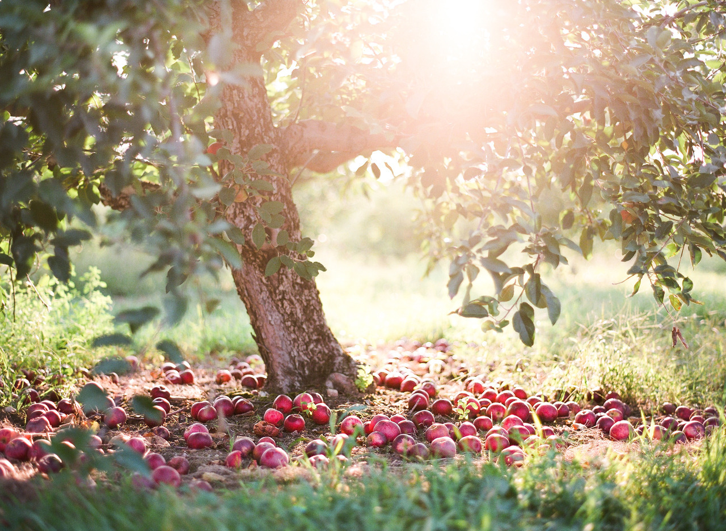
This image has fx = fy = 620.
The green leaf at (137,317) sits 105.7 cm from the camera.
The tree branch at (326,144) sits 188.9 cm from the camera.
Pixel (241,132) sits 177.0 cm from the camera.
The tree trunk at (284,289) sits 184.4 cm from the camera.
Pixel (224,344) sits 281.7 cm from the camera.
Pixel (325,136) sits 188.0 cm from the camera.
